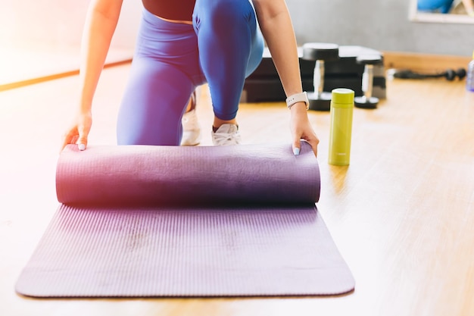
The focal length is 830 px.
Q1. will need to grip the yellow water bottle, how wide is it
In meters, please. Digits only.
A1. 0.06

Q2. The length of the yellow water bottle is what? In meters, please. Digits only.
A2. 0.21

